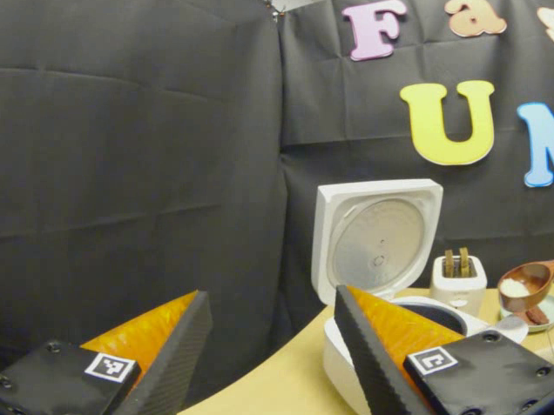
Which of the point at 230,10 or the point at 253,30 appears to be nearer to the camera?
the point at 230,10

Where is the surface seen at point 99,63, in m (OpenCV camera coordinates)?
(-0.463, -0.408, 0.522)

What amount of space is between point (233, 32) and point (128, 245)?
1025mm

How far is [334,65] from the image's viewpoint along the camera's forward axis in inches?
41.54

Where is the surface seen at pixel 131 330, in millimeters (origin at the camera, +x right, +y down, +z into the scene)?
(-60, 62, 97)

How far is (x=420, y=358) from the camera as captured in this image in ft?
0.234

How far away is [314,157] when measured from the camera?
112.8cm

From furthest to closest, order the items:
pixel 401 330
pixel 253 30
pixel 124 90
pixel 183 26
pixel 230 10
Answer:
pixel 253 30, pixel 230 10, pixel 183 26, pixel 124 90, pixel 401 330

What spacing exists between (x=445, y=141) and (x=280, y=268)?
91.3cm

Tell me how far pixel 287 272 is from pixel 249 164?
575mm

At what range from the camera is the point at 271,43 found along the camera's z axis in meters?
1.176

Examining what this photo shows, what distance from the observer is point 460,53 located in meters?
0.718

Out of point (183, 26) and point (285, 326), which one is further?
point (285, 326)

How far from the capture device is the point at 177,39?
722 millimetres

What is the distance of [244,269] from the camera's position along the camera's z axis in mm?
1048

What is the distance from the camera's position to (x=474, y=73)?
70.2 cm

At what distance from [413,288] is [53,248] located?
3.657ft

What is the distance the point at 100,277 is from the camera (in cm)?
59.6

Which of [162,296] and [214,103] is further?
[214,103]

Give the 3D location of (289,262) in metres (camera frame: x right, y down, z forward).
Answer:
(0.058, 0.280, 1.224)

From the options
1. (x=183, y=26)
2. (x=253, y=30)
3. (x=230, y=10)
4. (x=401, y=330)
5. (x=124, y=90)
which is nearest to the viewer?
(x=401, y=330)

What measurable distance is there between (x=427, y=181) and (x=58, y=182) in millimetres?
782

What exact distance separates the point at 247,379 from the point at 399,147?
92.3cm
